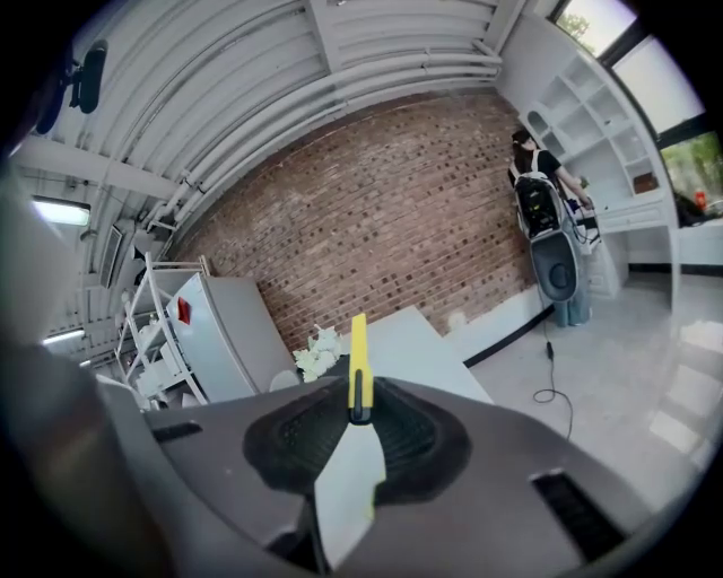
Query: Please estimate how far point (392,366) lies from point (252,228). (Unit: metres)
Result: They're about 1.58 metres apart.
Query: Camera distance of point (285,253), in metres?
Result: Around 1.32 metres.
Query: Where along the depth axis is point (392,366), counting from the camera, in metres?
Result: Approximately 0.53 metres.
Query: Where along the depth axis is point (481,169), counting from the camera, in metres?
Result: The camera is 1.12 metres from point (481,169).
